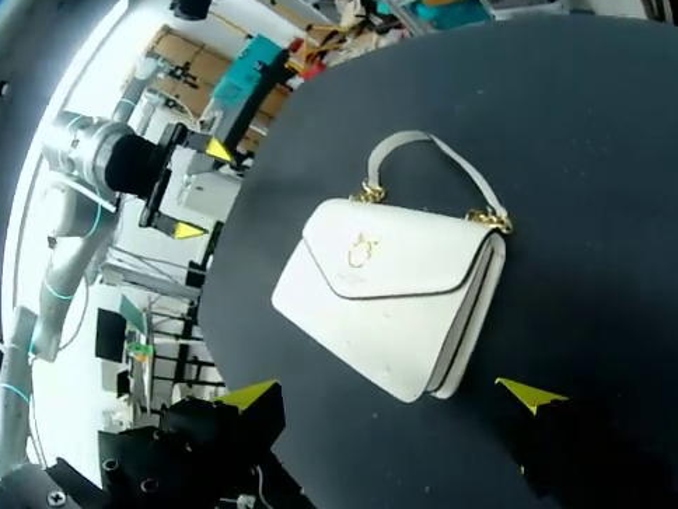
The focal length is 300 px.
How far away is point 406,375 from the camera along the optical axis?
0.585 feet

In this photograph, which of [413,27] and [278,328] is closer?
[278,328]

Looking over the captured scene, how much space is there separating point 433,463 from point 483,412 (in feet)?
0.211

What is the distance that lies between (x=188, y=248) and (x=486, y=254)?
123.74 inches

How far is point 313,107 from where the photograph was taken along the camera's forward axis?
0.574 m

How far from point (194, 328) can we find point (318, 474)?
100.10 inches

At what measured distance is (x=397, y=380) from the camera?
0.182m

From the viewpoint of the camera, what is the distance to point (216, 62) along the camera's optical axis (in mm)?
2518

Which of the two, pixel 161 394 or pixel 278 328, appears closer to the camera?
pixel 278 328

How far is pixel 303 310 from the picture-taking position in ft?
0.900

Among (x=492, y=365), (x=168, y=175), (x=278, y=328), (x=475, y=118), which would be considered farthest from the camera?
(x=278, y=328)

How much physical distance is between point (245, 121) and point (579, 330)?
1406mm

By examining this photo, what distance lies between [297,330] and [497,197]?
0.917 ft

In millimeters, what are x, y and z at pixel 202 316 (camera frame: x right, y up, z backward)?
(-348, -147, -679)

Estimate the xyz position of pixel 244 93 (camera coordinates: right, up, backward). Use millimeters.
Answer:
(-487, 780, -1244)

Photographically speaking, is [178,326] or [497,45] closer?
[497,45]

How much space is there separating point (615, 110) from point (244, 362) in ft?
1.935

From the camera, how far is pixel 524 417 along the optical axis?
6.6 centimetres

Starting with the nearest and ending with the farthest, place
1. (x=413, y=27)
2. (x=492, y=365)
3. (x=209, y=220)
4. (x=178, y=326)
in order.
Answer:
(x=492, y=365) < (x=413, y=27) < (x=178, y=326) < (x=209, y=220)

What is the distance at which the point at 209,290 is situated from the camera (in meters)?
0.681

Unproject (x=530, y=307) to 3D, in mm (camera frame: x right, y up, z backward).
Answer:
(137, -38, -179)

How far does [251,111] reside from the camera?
122.7cm

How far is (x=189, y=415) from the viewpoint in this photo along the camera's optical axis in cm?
6.9
